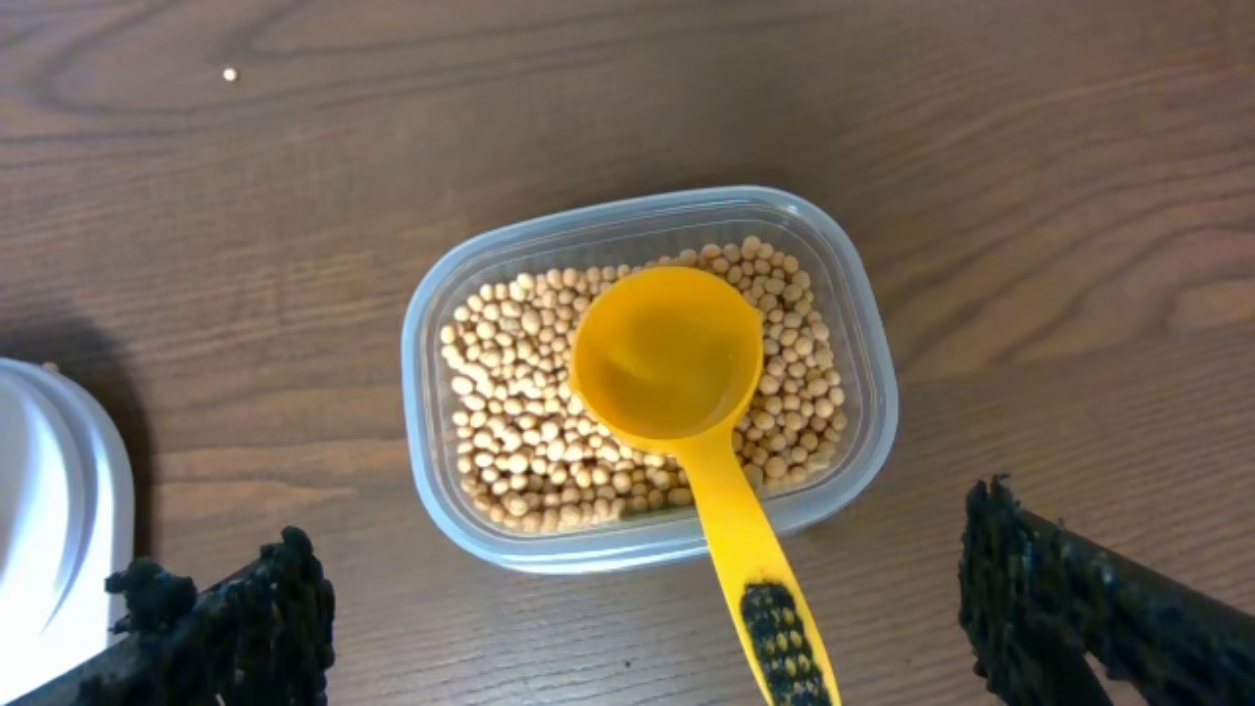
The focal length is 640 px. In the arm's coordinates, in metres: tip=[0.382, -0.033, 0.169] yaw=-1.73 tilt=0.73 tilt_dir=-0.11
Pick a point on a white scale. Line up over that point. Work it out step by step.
White scale: pixel (67, 493)
Spot straight below the gripper: (637, 562)
Gap right in the image ≈ -0.227 m
Gap up in the image ≈ 0.023 m
Image right, in the arm's axes = (cos(yaw), sin(yaw)) = (cos(-1.73), sin(-1.73)) = (-0.159, -0.987)
Image up, in the arm's axes = (-sin(yaw), cos(yaw)) = (0.987, -0.159)
Move = gap right × image right + gap up × image up = -0.227 × (-0.159, -0.987) + 0.023 × (0.987, -0.159) = (0.059, 0.220) m
New position = tip + move = (0.382, -0.033) + (0.059, 0.220) = (0.441, 0.187) m
Distance to move = √(0.059² + 0.220²) = 0.228 m
Lined up before the move (within 0.02 m)? 0.228 ≥ 0.02, so no
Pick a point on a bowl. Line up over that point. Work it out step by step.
Bowl: pixel (624, 232)
Spot straight below the gripper: (637, 562)
Gap right in the image ≈ -0.004 m
Gap up in the image ≈ 0.113 m
Image right, in the arm's axes = (cos(yaw), sin(yaw)) = (cos(-1.73), sin(-1.73)) = (-0.159, -0.987)
Image up, in the arm's axes = (-sin(yaw), cos(yaw)) = (0.987, -0.159)
Move = gap right × image right + gap up × image up = -0.004 × (-0.159, -0.987) + 0.113 × (0.987, -0.159) = (0.112, -0.014) m
New position = tip + move = (0.382, -0.033) + (0.112, -0.014) = (0.494, -0.047) m
Distance to move = √(0.112² + (-0.014)²) = 0.113 m
Lined up before the move (within 0.02 m)? 0.113 ≥ 0.02, so no
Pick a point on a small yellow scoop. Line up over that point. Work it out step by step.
Small yellow scoop: pixel (669, 340)
Spot straight below the gripper: (637, 562)
Gap right in the image ≈ 0.012 m
Gap up in the image ≈ 0.078 m
Image right, in the arm's axes = (cos(yaw), sin(yaw)) = (cos(-1.73), sin(-1.73)) = (-0.159, -0.987)
Image up, in the arm's axes = (-sin(yaw), cos(yaw)) = (0.987, -0.159)
Move = gap right × image right + gap up × image up = 0.012 × (-0.159, -0.987) + 0.078 × (0.987, -0.159) = (0.075, -0.024) m
New position = tip + move = (0.382, -0.033) + (0.075, -0.024) = (0.457, -0.057) m
Distance to move = √(0.075² + (-0.024)²) = 0.079 m
Lined up before the move (within 0.02 m)? 0.079 ≥ 0.02, so no
